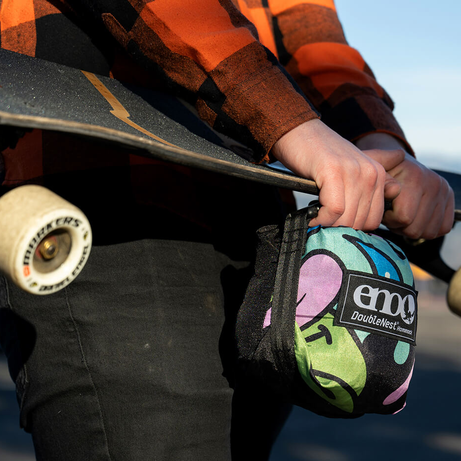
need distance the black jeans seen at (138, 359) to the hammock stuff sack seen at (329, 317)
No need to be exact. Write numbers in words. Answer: Fourteen centimetres.
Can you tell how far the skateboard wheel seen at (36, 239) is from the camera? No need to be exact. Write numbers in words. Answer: Fifty-eight centimetres.
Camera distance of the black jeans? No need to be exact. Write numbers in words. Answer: Sixty-six centimetres.
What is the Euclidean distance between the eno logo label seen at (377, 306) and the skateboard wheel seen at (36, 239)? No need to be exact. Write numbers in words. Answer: Twenty-four centimetres.
